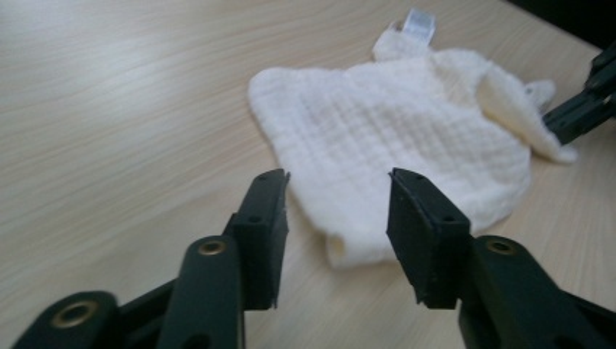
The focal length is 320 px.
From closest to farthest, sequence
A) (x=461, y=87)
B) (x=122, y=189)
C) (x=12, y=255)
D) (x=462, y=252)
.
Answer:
(x=462, y=252) → (x=12, y=255) → (x=122, y=189) → (x=461, y=87)

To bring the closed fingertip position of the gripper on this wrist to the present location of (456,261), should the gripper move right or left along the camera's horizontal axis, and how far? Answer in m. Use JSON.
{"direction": "right", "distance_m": 0.024}

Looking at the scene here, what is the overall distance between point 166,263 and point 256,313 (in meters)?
0.045

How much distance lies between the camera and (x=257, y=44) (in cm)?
25.4

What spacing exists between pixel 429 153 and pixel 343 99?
0.222 ft

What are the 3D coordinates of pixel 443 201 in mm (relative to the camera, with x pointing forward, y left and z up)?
(80, -34, -7)

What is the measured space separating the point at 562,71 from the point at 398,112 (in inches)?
10.65

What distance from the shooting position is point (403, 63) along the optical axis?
262 mm

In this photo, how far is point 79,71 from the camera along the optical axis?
0.194 metres

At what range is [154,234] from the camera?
0.144m

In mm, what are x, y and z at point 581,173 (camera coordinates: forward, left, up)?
(240, -210, 1)

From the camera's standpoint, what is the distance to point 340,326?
137 mm

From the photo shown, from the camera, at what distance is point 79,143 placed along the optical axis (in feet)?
0.539

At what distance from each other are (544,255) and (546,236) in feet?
0.052

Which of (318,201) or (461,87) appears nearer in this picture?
(318,201)

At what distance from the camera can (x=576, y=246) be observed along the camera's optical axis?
194 mm

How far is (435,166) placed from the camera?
0.204 m

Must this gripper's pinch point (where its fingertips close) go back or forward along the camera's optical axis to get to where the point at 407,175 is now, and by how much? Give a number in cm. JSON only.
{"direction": "back", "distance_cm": 1.8}

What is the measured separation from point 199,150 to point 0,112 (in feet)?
0.338

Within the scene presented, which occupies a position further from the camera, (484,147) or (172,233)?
(484,147)

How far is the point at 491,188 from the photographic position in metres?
0.199

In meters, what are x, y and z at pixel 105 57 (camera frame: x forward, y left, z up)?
(0.207, 0.134, 0.078)

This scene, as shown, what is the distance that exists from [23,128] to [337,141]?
6.70 inches

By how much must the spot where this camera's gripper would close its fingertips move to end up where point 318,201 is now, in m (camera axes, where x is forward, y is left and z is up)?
(0.056, 0.004, -0.007)

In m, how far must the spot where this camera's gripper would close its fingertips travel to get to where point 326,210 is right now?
0.054

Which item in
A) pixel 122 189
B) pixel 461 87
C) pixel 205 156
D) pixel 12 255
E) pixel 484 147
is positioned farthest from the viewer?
pixel 461 87

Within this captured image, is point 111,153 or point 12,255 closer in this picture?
point 12,255
